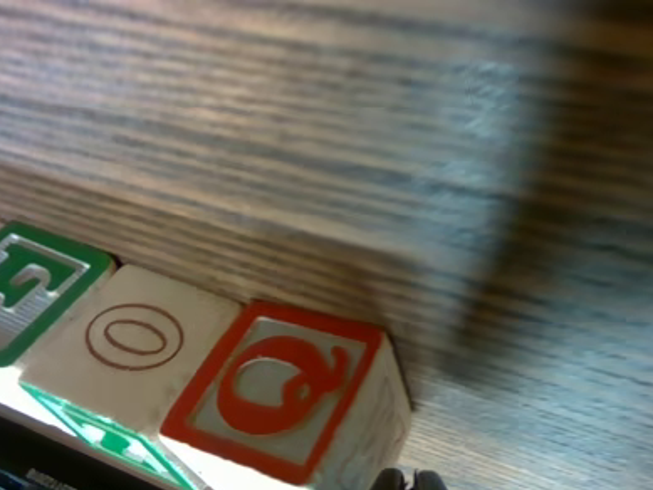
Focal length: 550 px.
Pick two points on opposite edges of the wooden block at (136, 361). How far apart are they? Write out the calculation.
True size ≈ 3.6 cm
Edges: (104, 451), (167, 277)
Size in the image = sqrt((167 - 104)^2 + (451 - 277)^2) = 185 px
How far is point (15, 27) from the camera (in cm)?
7.1
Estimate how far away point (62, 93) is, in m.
0.078
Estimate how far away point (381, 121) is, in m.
0.060
